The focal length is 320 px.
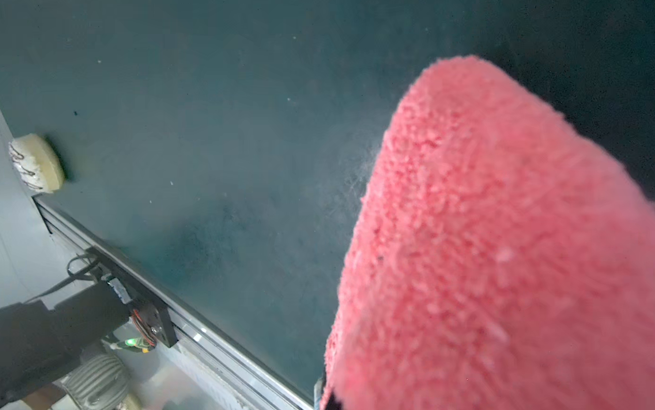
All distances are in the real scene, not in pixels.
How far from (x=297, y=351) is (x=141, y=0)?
0.838ft

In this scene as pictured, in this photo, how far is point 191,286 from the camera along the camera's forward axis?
0.36m

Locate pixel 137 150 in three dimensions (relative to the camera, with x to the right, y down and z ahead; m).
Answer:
(-0.163, -0.047, 0.311)

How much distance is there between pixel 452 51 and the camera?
0.354ft

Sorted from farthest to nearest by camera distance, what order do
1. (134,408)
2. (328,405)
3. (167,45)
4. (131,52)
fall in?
(134,408) > (131,52) > (167,45) > (328,405)

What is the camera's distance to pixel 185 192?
283 millimetres

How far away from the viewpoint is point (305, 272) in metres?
0.22

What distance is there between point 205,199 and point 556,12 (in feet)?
0.82

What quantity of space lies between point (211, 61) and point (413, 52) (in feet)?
0.43

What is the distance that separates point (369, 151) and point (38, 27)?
14.59 inches

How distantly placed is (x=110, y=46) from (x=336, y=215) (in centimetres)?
22.4

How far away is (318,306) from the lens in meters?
0.23

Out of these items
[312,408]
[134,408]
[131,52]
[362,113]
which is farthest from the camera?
[134,408]

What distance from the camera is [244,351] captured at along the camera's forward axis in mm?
337

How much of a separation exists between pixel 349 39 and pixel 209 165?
5.89 inches

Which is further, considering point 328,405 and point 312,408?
point 312,408

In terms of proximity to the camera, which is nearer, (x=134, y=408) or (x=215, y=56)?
(x=215, y=56)

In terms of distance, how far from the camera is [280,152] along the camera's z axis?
19.1cm

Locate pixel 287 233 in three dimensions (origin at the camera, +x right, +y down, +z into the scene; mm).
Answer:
(-23, 16, 216)

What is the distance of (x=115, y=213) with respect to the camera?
41.6 centimetres

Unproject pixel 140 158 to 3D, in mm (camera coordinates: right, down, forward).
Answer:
(-162, -41, 313)

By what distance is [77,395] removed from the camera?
695 millimetres

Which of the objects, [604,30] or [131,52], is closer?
[604,30]
